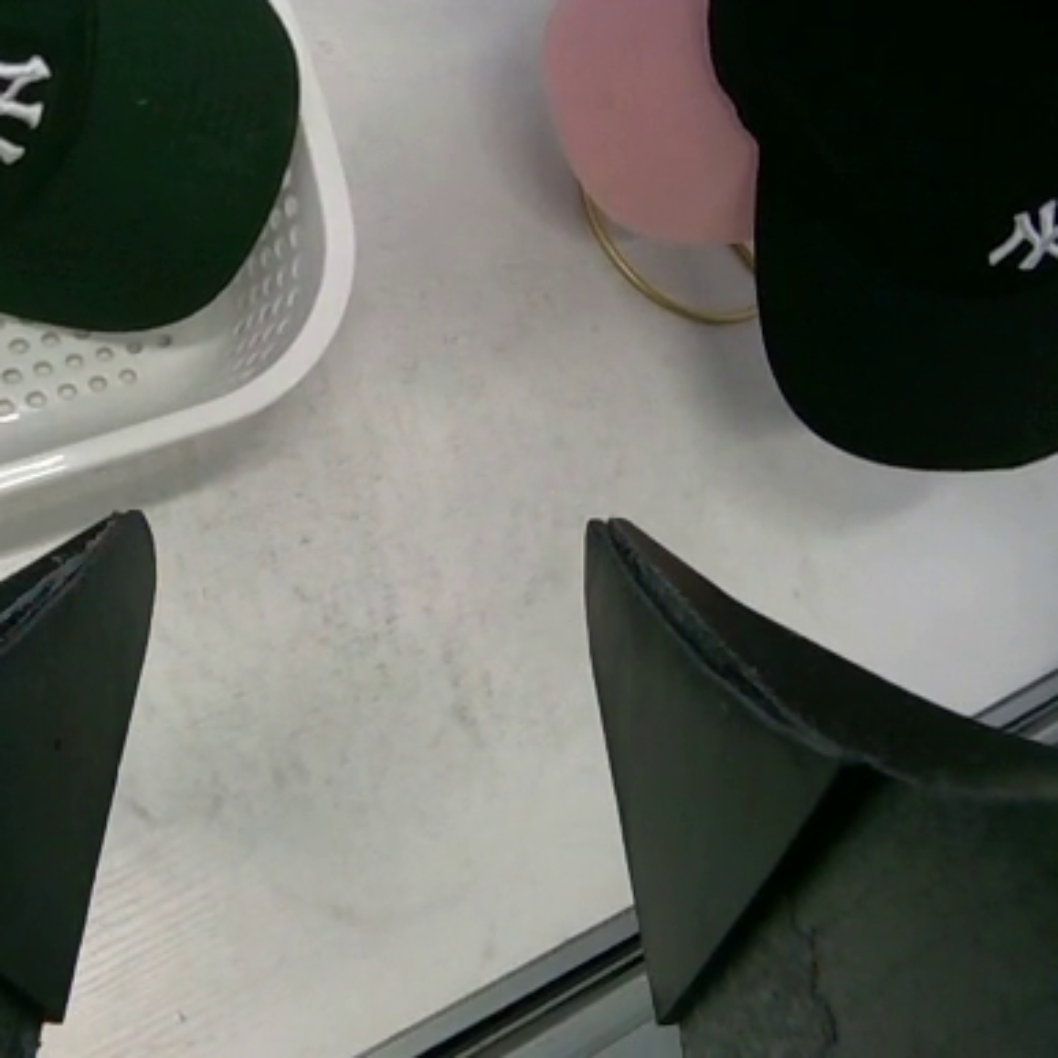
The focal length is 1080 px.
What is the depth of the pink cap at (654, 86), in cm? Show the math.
Actual span ≈ 7.0 cm
Edge pixels: (548, 99), (714, 79)
Span in pixels = √((714 − 548)² + (99 − 79)²) = 167 px
Distance from the camera = focal length × actual span / span in pixels = 1080 × 7.0 / 167 = 45.3 cm
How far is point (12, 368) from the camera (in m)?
0.403
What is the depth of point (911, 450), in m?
0.436
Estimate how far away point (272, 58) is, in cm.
37.4
